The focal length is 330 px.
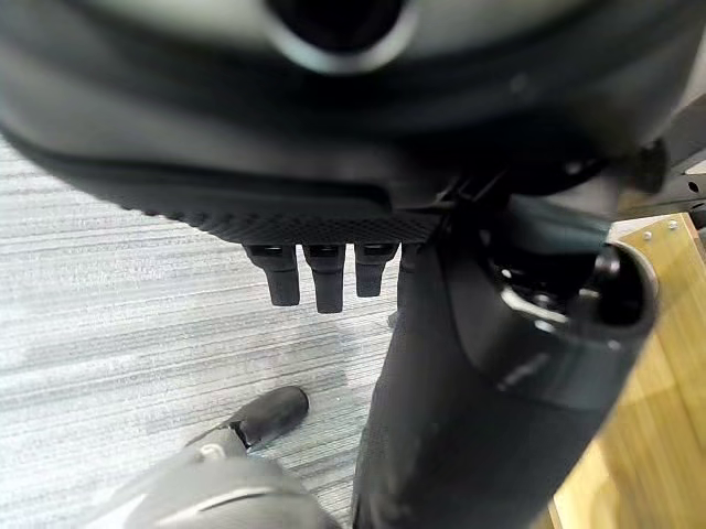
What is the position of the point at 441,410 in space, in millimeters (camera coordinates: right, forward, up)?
(14, 63, -25)

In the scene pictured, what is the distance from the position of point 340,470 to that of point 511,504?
59.5 centimetres

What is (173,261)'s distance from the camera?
23.17 inches

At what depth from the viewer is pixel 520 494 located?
63mm

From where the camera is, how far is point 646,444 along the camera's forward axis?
1.213ft

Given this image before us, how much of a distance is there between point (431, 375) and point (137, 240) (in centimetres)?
66.7

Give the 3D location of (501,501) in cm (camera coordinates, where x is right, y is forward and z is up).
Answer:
(2.5, 6.4, -4.3)

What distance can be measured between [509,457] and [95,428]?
668mm

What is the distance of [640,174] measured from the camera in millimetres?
61

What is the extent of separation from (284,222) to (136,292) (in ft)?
2.019

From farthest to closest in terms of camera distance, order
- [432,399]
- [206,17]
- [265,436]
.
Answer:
[265,436]
[432,399]
[206,17]

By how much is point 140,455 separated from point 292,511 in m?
0.505

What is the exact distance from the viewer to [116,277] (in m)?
0.564

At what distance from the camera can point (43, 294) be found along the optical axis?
1.747 ft

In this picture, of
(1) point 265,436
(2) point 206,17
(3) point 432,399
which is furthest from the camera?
(1) point 265,436

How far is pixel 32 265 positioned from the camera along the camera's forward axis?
1.763 feet

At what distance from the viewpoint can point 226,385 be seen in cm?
56.7

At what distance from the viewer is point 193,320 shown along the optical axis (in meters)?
0.577

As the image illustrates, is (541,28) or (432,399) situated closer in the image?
(541,28)

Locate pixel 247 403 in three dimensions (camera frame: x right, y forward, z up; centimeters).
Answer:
(-18.8, 52.4, -19.6)

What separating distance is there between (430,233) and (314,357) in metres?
0.568

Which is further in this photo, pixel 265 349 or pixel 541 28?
pixel 265 349
